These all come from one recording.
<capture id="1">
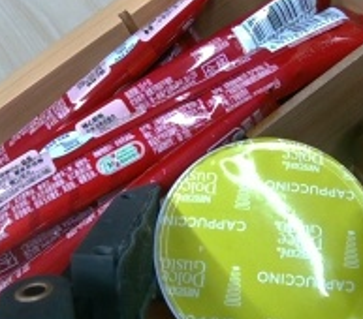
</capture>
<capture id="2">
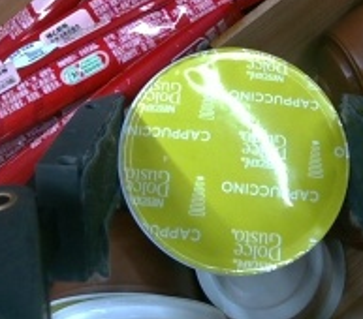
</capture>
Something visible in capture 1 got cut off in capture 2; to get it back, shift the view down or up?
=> up
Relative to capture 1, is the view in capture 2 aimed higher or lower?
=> lower
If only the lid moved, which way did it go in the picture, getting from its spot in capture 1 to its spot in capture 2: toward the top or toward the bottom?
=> toward the top
